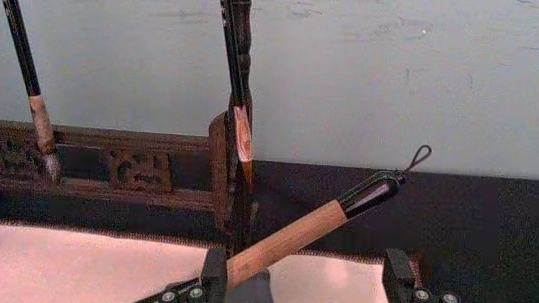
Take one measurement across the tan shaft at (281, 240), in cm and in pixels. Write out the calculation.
Real size ≈ 1.3 cm
Opposite edges: (276, 232), (289, 254)
Size in the image = sqrt((289 - 276)^2 + (254 - 232)^2) = 26 px
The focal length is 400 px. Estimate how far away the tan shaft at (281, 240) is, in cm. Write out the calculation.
Distance = focal length * real size / size in the image = 400 * 1.3 / 26 = 20.0 cm
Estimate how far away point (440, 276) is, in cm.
30.1
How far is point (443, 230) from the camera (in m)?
0.347
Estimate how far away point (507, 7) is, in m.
0.360
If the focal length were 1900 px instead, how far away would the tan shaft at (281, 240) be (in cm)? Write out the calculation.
Distance = focal length * real size / size in the image = 1900 * 1.3 / 26 = 95.0 cm
